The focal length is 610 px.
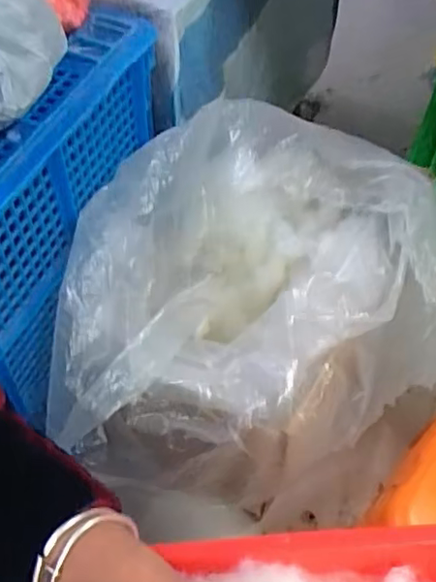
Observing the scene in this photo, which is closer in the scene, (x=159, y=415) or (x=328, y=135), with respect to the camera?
(x=159, y=415)

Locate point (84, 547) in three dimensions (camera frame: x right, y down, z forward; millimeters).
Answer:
(-66, 128, 280)

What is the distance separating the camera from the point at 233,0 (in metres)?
0.973

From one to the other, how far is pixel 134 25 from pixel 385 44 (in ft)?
3.420

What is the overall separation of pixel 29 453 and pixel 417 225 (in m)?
0.578

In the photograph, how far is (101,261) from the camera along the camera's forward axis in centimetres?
66.5

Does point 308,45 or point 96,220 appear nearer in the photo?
point 96,220

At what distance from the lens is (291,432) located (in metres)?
0.681

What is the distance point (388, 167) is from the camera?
2.661ft

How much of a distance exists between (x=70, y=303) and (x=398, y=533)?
40.9 centimetres

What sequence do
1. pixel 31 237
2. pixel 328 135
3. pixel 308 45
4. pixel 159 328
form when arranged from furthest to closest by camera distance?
1. pixel 308 45
2. pixel 328 135
3. pixel 159 328
4. pixel 31 237

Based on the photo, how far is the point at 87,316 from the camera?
64.7 cm

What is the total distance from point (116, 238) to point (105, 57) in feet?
0.632

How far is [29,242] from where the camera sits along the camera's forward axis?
0.640 meters

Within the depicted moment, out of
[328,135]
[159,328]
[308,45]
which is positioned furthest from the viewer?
[308,45]

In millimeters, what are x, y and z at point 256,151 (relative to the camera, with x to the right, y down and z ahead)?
(45, -167, 814)

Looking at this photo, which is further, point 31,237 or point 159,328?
point 159,328

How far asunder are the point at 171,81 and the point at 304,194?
0.231 m

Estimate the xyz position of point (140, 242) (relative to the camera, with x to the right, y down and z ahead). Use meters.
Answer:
(-0.095, -0.051, 0.732)

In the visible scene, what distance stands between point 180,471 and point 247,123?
435mm

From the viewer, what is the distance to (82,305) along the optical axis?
641mm

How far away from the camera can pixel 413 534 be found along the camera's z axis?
0.348 meters

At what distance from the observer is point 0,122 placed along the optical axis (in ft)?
1.890
